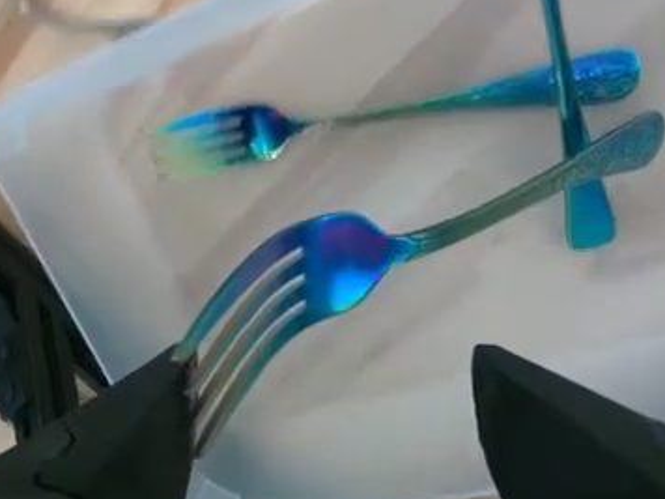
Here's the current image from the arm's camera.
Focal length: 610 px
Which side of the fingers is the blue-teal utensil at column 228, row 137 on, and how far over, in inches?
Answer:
Left: 1.3 inches
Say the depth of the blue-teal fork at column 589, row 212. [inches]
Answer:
Approximately 9.2 inches
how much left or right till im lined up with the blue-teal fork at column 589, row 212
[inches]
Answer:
Right: 4.3 inches
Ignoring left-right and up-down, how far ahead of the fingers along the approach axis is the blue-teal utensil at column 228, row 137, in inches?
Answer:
Approximately 6.3 inches
